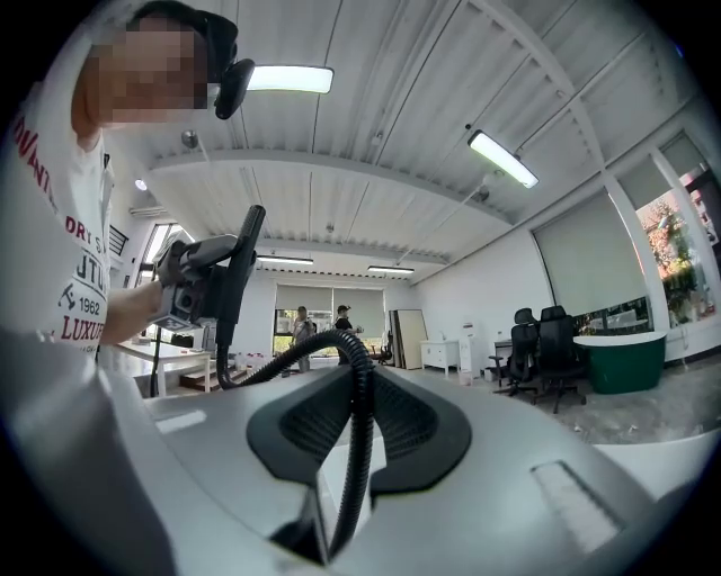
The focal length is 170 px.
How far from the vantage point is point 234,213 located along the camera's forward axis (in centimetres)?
216.0

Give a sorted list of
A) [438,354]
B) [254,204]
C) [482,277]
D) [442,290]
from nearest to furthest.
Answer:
1. [254,204]
2. [482,277]
3. [438,354]
4. [442,290]

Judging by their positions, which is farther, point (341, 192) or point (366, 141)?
point (341, 192)

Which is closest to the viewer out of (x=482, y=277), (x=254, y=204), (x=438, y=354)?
(x=254, y=204)

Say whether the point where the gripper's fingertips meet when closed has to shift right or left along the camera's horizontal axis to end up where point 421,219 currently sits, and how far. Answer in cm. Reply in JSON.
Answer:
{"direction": "right", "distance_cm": 93.8}

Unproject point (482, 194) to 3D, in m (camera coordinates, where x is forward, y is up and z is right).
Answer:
(1.624, 1.033, 1.359)

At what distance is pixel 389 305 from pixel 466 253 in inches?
99.09

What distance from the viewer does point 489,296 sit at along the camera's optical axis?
118.37 inches

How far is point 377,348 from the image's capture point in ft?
15.045

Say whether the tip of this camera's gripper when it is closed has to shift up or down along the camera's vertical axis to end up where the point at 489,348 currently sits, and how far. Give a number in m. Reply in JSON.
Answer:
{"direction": "down", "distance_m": 1.268}

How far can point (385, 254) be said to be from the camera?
11.781ft

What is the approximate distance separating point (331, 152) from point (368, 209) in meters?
1.043

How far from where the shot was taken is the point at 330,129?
1.254m

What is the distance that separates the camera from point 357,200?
2235 millimetres

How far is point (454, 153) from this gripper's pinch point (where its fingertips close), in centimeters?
223.7

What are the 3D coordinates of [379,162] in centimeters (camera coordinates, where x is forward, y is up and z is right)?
(164.3, 132.2, 14.1)

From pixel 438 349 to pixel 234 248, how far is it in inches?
171.31

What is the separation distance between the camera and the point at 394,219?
266.9cm

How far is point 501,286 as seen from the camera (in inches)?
108.91

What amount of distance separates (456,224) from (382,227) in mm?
1348

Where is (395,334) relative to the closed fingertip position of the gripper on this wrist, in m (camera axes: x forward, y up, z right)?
(4.604, -1.453, 0.860)

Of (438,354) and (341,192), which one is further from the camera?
(438,354)

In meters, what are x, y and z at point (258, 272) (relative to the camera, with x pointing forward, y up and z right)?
(4.279, 0.267, -3.010)

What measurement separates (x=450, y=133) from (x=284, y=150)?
66.18 inches

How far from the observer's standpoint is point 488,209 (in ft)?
7.182

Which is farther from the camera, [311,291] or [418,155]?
[311,291]

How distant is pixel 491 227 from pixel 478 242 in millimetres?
459
